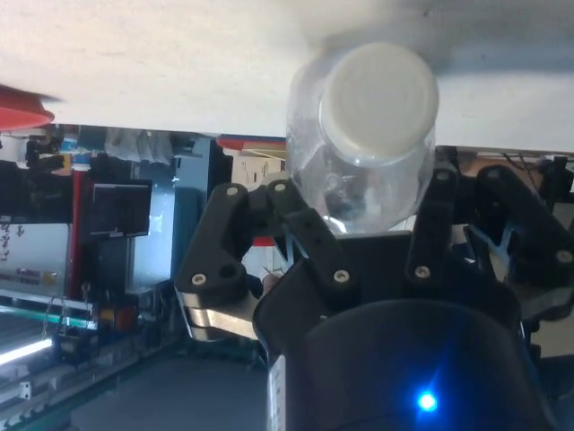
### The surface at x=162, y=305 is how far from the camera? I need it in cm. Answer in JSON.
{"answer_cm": 456.2}

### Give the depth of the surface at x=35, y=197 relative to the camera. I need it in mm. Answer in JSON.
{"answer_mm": 2394}

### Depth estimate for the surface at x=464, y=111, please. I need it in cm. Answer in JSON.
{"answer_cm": 36.0}

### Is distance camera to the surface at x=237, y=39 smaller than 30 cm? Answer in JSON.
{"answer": true}

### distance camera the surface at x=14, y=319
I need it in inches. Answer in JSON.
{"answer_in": 175.8}

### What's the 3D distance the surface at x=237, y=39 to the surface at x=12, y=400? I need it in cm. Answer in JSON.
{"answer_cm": 364.5}

